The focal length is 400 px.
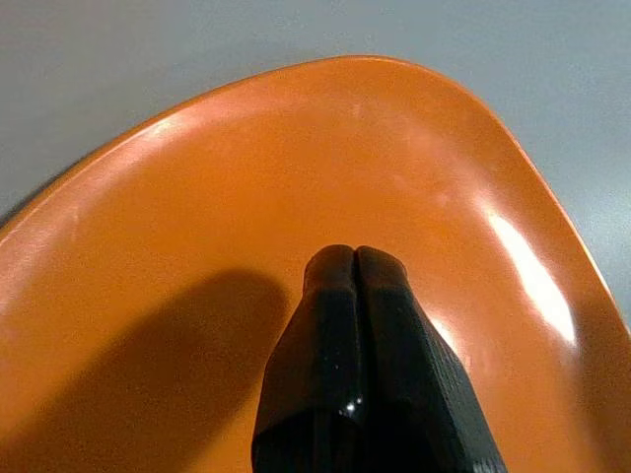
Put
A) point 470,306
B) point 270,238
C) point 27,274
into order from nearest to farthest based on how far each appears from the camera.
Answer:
point 27,274 → point 270,238 → point 470,306

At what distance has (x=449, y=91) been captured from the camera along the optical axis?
0.153 meters

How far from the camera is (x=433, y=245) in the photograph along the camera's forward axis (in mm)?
145

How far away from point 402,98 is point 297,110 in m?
0.043

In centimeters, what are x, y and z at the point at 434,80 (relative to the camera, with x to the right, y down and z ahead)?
(4.3, -5.9, 15.0)

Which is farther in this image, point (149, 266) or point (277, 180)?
point (277, 180)

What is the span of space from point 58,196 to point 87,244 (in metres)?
0.013

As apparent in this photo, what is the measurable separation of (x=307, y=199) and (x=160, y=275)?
0.048 metres

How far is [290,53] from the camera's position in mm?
141

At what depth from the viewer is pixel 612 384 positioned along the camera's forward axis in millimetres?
154

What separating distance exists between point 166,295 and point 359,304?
5.1 cm

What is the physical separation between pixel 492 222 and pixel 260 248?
3.83 inches

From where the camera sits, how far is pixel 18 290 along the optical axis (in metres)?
0.085

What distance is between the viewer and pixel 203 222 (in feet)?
0.350

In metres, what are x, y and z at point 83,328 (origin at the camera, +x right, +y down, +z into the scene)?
(-0.053, 0.021, 0.089)

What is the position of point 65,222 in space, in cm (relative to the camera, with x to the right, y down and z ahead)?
(-5.8, -0.3, 9.1)

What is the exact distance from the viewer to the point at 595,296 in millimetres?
161

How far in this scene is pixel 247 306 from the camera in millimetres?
106

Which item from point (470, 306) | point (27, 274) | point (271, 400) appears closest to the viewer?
point (271, 400)

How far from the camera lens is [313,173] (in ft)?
0.416

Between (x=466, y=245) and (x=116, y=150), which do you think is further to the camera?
(x=466, y=245)

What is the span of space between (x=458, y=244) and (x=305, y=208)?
0.209 feet

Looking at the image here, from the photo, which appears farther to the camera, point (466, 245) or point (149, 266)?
point (466, 245)
